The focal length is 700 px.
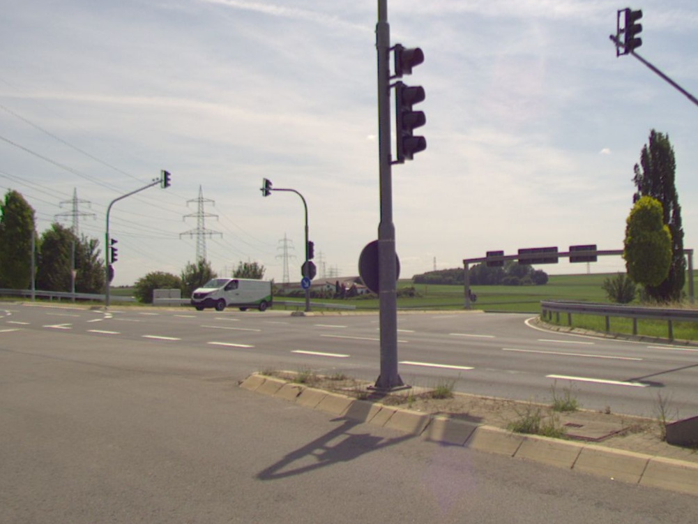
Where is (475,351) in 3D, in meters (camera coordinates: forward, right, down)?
(14.76, 2.72, 1.86)

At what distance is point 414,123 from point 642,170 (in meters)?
39.8

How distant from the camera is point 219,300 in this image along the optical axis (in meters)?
40.5

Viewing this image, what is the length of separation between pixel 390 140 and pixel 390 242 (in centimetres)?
113

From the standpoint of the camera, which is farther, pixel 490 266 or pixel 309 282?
pixel 490 266

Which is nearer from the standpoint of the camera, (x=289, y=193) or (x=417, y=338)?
(x=417, y=338)

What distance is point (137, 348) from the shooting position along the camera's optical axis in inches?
605

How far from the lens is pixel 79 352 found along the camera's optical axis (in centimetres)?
1448

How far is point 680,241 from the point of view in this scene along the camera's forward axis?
135ft

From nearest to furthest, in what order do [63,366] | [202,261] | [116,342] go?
1. [63,366]
2. [116,342]
3. [202,261]

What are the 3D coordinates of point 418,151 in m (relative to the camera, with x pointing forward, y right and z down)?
(7.59, 0.77, -1.19)

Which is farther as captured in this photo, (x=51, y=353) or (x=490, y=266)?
(x=490, y=266)

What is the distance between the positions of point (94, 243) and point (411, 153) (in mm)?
55532

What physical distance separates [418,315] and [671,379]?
29.3 m

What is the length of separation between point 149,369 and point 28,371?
1.78 metres

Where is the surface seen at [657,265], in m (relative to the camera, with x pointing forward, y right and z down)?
(32.46, 14.90, 0.16)

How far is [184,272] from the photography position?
245 feet

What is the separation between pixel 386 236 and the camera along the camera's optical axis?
761 cm

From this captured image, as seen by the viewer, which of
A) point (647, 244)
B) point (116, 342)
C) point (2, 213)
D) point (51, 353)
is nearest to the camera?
point (51, 353)

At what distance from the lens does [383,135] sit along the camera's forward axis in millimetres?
7705

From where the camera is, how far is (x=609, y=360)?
1320cm

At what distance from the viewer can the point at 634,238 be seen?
3311cm

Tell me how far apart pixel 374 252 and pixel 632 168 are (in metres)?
39.3
